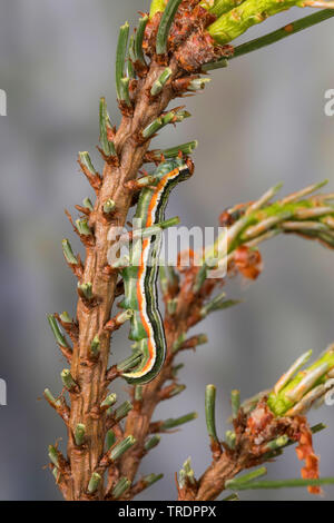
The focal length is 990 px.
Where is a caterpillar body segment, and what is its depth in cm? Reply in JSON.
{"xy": [149, 274], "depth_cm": 13.8}
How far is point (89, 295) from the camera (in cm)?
13.1
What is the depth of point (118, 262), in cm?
12.9
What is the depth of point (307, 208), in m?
0.13
